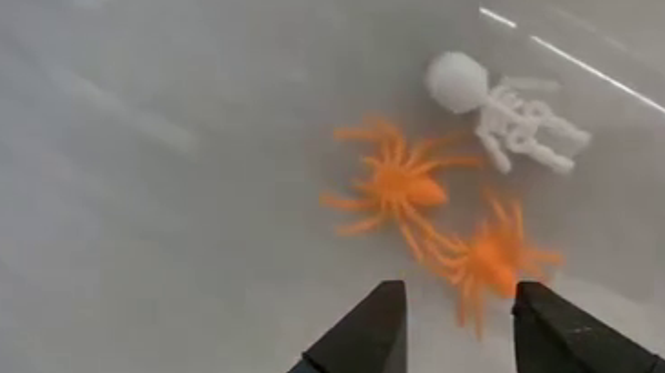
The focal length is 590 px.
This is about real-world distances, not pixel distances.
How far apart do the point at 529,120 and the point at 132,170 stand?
0.086 m

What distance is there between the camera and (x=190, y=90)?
0.432ft

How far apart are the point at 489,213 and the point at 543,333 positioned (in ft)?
0.149

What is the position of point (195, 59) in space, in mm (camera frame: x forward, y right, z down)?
(130, -28, -26)

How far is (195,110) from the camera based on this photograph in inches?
5.21

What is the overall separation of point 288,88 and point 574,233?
7.0cm

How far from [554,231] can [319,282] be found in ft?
0.177

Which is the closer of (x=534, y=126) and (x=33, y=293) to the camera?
(x=534, y=126)

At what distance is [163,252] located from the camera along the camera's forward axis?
5.48 inches

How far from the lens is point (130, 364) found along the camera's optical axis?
5.74 inches

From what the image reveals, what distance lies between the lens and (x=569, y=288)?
0.419 feet

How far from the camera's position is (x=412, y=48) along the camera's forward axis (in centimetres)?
12.4

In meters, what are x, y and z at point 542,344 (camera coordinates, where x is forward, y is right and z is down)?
(0.085, 0.032, 0.024)

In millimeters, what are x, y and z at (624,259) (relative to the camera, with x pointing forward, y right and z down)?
(125, 65, 16)

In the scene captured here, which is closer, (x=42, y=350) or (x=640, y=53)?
(x=640, y=53)

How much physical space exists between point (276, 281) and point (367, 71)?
2.01 inches

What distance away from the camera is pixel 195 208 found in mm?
136

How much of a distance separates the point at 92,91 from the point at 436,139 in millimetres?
74

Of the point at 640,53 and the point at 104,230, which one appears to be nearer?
the point at 640,53

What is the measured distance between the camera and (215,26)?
129 millimetres

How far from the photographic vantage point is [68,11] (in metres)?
0.132
